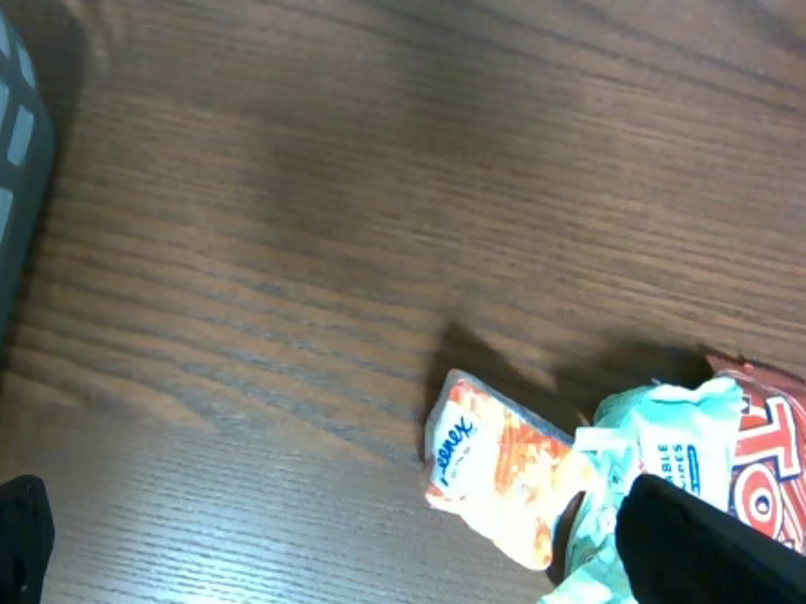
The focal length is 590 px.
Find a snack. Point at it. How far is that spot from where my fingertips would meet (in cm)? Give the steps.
Where the fingertips would meet: pixel (327, 508), depth ≈ 9.5 cm
Snack: pixel (504, 464), depth ≈ 21.6 cm
Forward = object depth − fingertip depth = 21.6 − 9.5 = 12.1 cm
Right of the fingertips ≈ 6.3 cm
Down from the fingertips ≈ 2.7 cm
Distance = √(forward² + right² + down²) = √(12.1² + 6.3² + 2.7²) = 13.9 cm
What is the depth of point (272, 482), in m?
0.25
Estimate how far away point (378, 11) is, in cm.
27.6
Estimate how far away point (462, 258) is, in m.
0.27
